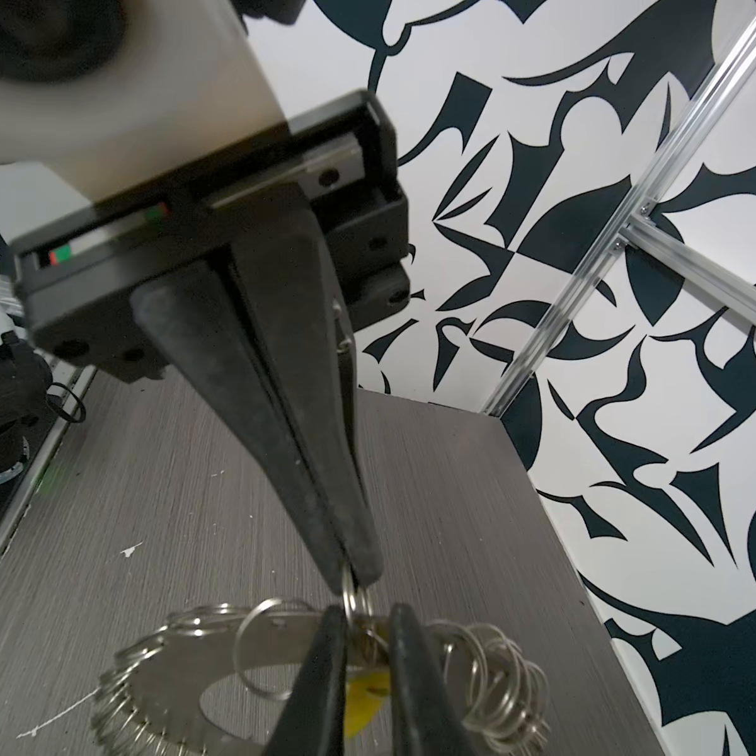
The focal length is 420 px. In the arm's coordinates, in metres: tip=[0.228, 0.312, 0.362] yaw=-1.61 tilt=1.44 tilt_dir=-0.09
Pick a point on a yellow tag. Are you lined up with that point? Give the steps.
Yellow tag: at (363, 707)
Spot straight below the gripper: (364, 628)
Error right in the image: about 0.008 m
Error up in the image: about -0.007 m
Image right, in the arm's axes = (cos(yaw), sin(yaw)) = (cos(-1.61), sin(-1.61)) = (-0.039, -0.999)
Image up, in the arm's axes = (-sin(yaw), cos(yaw)) = (0.999, -0.039)
Move = error right * image right + error up * image up = 0.008 * (-0.039, -0.999) + (-0.007) * (0.999, -0.039) = (-0.007, -0.008) m
New position = tip + move = (0.228, 0.312) + (-0.007, -0.008) = (0.221, 0.304) m
Length of the move = sqrt((-0.007)^2 + (-0.008)^2) = 0.011 m
Lined up (within 0.02 m)? 0.011 < 0.02, so yes
